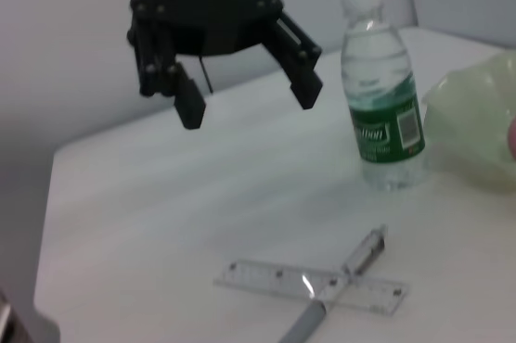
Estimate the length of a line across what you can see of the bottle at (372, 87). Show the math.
True size ≈ 5.8 cm
Opposite edges: (344, 94), (414, 78)
Apparent size = √((414 - 344)² + (94 - 78)²) = 72 px
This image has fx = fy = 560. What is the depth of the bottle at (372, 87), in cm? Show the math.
Distance from the camera = focal length × true size / apparent size = 560 × 5.8 / 72 = 45.1 cm
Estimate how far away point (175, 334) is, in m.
0.39
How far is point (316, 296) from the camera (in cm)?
38.9
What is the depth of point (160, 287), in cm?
44.2
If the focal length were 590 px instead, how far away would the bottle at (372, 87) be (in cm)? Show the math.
Distance from the camera = focal length × true size / apparent size = 590 × 5.8 / 72 = 47.5 cm
